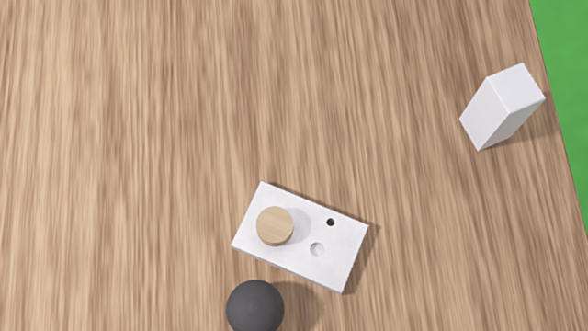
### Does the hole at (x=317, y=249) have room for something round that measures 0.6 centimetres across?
yes

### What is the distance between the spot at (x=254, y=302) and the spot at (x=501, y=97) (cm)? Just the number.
19.4

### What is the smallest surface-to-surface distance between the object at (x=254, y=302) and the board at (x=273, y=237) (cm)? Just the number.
1.5

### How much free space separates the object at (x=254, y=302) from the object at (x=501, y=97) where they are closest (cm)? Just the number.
17.2

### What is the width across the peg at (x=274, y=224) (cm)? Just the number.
2.4

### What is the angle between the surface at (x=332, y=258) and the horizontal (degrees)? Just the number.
0

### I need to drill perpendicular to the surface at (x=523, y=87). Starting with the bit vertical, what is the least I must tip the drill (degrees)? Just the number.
0

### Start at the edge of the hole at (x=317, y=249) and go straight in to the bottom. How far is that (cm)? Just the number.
0.4

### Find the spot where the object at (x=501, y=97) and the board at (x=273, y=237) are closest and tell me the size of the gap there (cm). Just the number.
9.8

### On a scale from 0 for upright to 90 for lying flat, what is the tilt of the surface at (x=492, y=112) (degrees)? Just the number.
0

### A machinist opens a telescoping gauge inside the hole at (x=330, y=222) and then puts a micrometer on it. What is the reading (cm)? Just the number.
0.6

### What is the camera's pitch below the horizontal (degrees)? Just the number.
71

